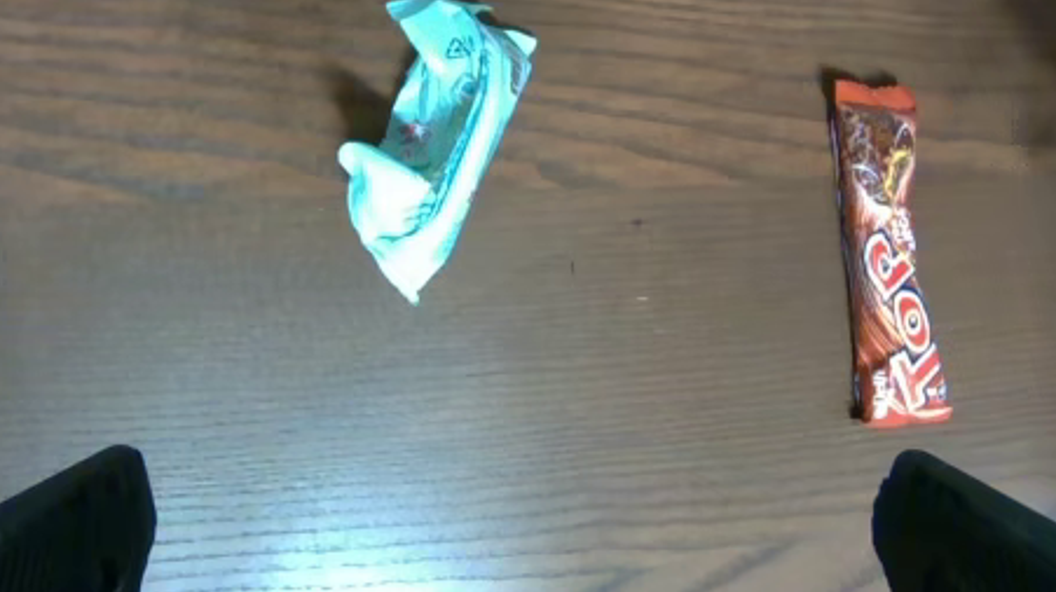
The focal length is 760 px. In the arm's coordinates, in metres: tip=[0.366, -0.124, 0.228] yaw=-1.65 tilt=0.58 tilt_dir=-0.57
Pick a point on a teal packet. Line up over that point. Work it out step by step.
Teal packet: at (413, 174)
Where the gripper would land: (342, 329)
Offset right in the image ~ 0.020 m
Offset up in the image ~ 0.062 m
Image right, in the arm's axes = (cos(yaw), sin(yaw)) = (cos(-1.65), sin(-1.65)) = (-0.079, -0.997)
Image up, in the arm's axes = (-sin(yaw), cos(yaw)) = (0.997, -0.079)
Move = offset right * image right + offset up * image up = 0.020 * (-0.079, -0.997) + 0.062 * (0.997, -0.079) = (0.060, -0.025) m
Target = tip + move = (0.366, -0.124) + (0.060, -0.025) = (0.426, -0.149) m
Length of the move = sqrt(0.060**2 + (-0.025)**2) = 0.065 m
Lined up before moving (within 0.02 m)? 0.065 >= 0.02, so no
